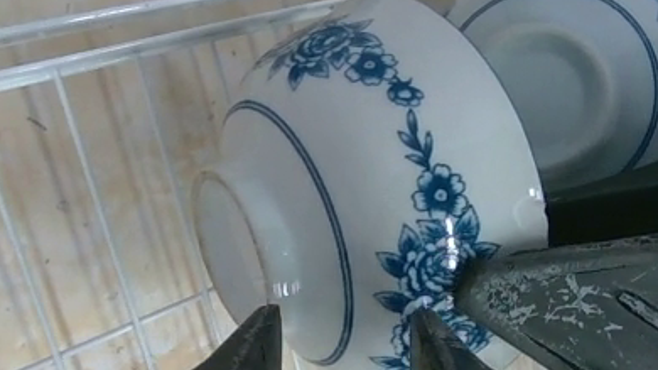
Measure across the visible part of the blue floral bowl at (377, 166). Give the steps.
True size ≈ 8.8 cm
Edge pixels: (310, 359), (458, 33)
Apparent size = sqrt((458 - 310)^2 + (359 - 33)^2) = 358 px
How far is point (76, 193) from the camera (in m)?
0.245
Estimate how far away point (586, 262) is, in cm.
14.3
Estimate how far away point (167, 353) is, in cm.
27.0
